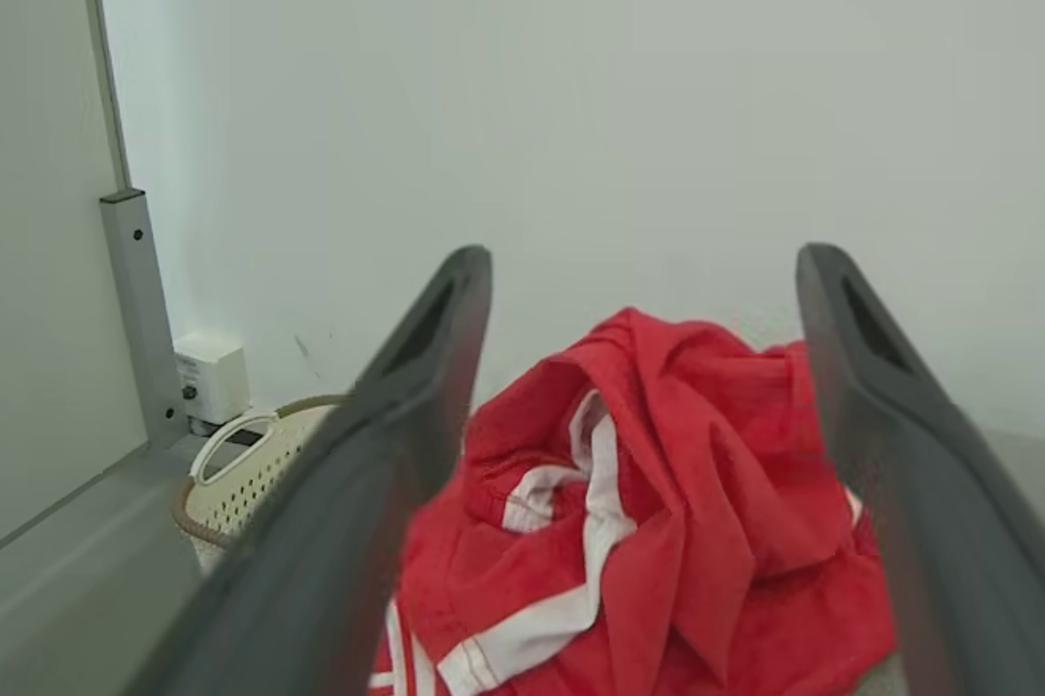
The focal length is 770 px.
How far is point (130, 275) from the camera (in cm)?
75.9
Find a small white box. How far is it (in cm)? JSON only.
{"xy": [209, 354], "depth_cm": 83.3}
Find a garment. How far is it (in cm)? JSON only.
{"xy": [643, 614], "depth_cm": 23.6}
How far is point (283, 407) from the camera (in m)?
0.80
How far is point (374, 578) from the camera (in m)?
0.07
